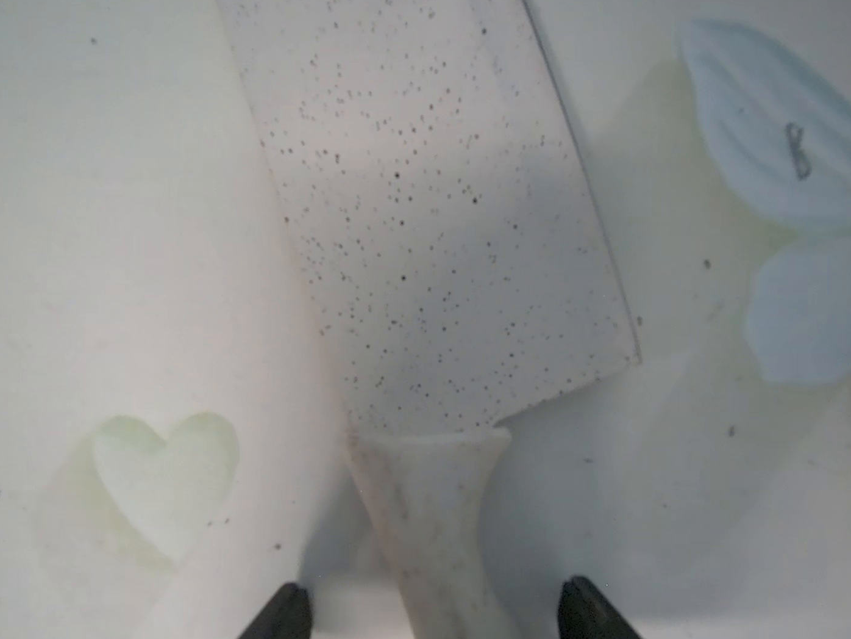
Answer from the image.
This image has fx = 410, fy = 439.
- depth from camera for the knife at (433, 222)
A) 0.19 meters
B) 0.10 meters
C) 0.38 meters
- B)
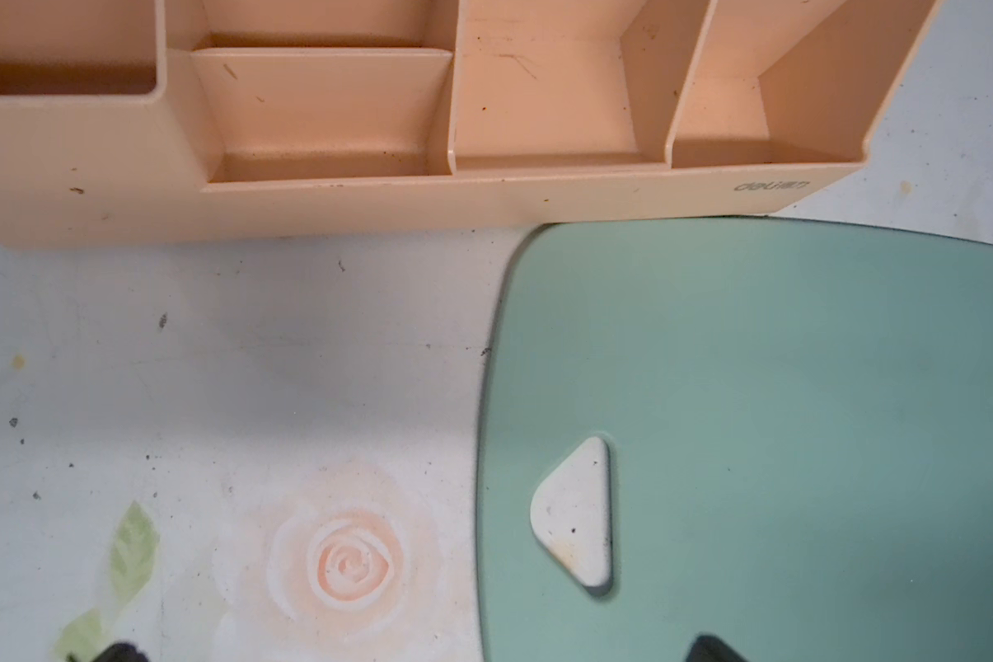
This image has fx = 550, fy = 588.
- depth from camera for the peach file organizer at (325, 63)
A) 0.17 meters
B) 0.08 meters
C) 0.04 meters
- A)
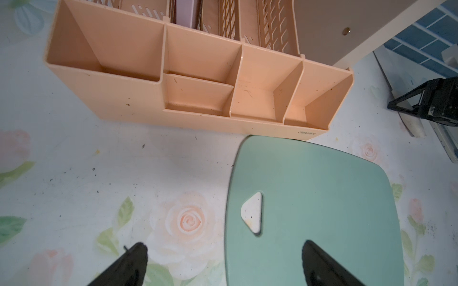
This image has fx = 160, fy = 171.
- depth from camera for the peach file organizer at (197, 86)
A) 0.19 meters
B) 0.40 meters
- A)
